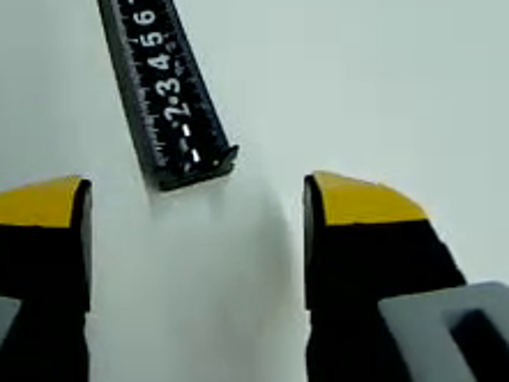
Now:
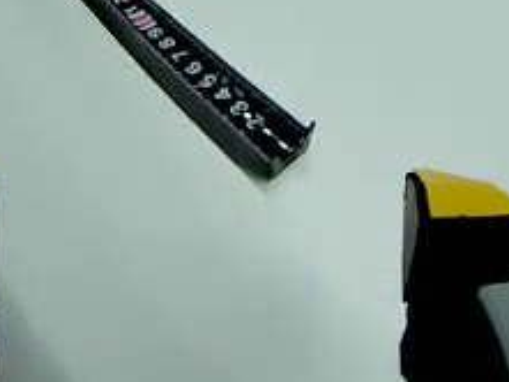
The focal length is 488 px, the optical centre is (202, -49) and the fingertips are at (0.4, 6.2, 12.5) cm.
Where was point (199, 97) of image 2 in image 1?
[128, 58]
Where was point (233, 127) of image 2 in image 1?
[145, 110]
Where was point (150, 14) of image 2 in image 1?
out of view
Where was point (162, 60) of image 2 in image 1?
out of view
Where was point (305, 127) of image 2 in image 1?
[227, 146]
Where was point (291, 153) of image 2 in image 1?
[198, 172]
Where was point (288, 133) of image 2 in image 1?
[207, 144]
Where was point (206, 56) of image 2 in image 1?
[165, 9]
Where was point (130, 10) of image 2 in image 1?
out of view
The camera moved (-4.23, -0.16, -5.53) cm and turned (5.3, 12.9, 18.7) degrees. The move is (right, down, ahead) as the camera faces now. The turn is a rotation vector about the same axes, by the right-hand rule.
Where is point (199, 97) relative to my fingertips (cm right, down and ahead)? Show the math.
In image 1: (128, 58)
Lens distortion: small
With the camera's turn undone = (128, 58) rotated by (-5.3, -12.9, -18.7) degrees = (58, 152)
Parallax in x = 58 - 199 = -141 px
Pixels from centre = 58 - 202 = -144 px
Depth = (focal length × move right - pixels from centre × move ahead) / parallax = (488 × (-4.23) - (-144) × (-5.53)) / (-141) = (-2064.24 - 796.32) / (-141) = -2860.56 / (-141) = 20.3 cm
Right of the camera ≈ -0.1 cm
Down from the camera ≈ 6.3 cm
Offset = (right, down, depth) - fingertips = (-0.1, 6.3, 20.3) - (0.4, 6.2, 12.5) = (-0.5, 0.1, 7.8) cm
Is that point where the fingertips would close? no
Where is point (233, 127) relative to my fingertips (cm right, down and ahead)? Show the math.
In image 1: (145, 110)
Lens distortion: small
With the camera's turn undone = (145, 110) rotated by (-5.3, -12.9, -18.7) degrees = (94, 198)
Parallax in x = 94 - 233 = -139 px
Pixels from centre = 94 - 202 = -108 px
Depth = (focal length × move right - pixels from centre × move ahead) / parallax = (488 × (-4.23) - (-108) × (-5.53)) / (-139) = (-2064.24 - 597.24) / (-139) = -2661.48 / (-139) = 19.1 cm
Right of the camera ≈ 1.3 cm
Down from the camera ≈ 7.3 cm
Offset = (right, down, depth) - fingertips = (1.3, 7.3, 19.1) - (0.4, 6.2, 12.5) = (0.9, 1.1, 6.6) cm
Is that point where the fingertips would close? no
